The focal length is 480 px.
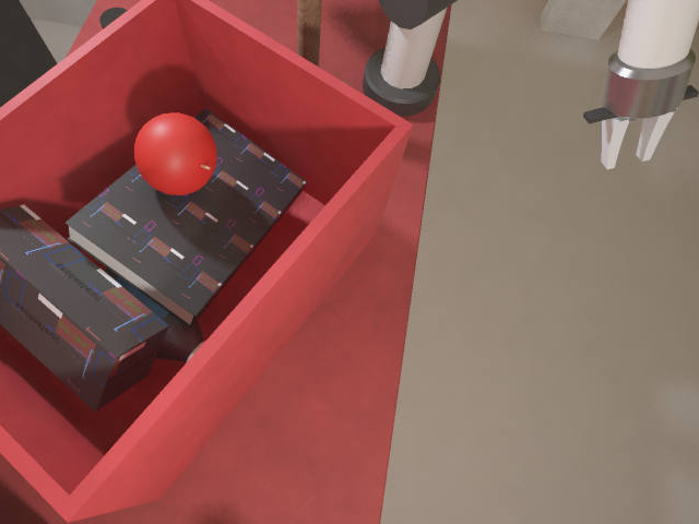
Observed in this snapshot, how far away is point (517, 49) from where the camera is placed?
2067 mm

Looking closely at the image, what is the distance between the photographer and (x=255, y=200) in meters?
0.522

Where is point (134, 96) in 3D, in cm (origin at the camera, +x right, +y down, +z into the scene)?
(-24.2, -18.6, 52.4)

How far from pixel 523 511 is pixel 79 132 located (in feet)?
4.722

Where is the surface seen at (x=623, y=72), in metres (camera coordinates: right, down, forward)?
(0.236, -0.165, 0.443)

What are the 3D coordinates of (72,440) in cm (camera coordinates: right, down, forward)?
(-24.0, 15.5, 39.9)

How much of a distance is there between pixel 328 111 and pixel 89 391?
341 mm

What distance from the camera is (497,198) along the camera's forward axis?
1.776 meters

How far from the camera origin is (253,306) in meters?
0.359

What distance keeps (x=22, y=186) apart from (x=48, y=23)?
6.405ft

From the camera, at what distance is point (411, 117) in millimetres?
720

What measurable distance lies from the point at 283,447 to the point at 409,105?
1.583 feet

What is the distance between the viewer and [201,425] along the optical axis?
0.448 meters

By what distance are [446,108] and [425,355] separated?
97.6 cm

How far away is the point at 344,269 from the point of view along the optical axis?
0.596 m

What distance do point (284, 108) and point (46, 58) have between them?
162.3 cm

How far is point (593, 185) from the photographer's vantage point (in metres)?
1.834

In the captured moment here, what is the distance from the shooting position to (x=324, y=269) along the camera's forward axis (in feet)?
1.623
